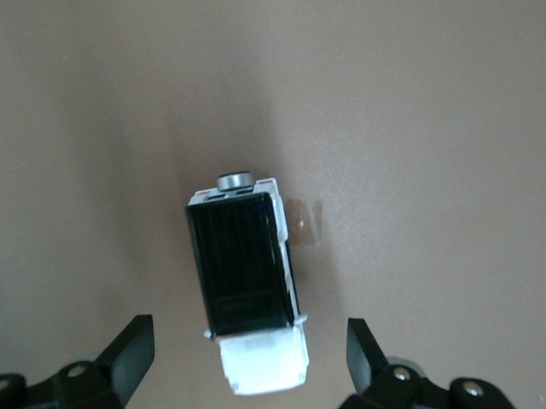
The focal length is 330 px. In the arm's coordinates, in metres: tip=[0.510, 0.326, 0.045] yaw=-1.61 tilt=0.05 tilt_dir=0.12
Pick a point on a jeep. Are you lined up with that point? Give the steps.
Jeep: at (246, 280)
Spot straight below the gripper: (254, 321)
Gap right in the picture: about -0.004 m
Gap up in the picture: about 0.021 m
Picture right, in the arm's axes = (cos(yaw), sin(yaw)) = (cos(-1.61), sin(-1.61)) = (-0.039, -0.999)
Picture up, in the arm's axes = (-sin(yaw), cos(yaw)) = (0.999, -0.039)
Move = gap right * picture right + gap up * picture up = -0.004 * (-0.039, -0.999) + 0.021 * (0.999, -0.039) = (0.021, 0.003) m
New position = tip + move = (0.510, 0.326) + (0.021, 0.003) = (0.531, 0.329) m
Distance to move = sqrt(0.021^2 + 0.003^2) = 0.021 m
Lined up (within 0.02 m)? 0.021 >= 0.02, so no
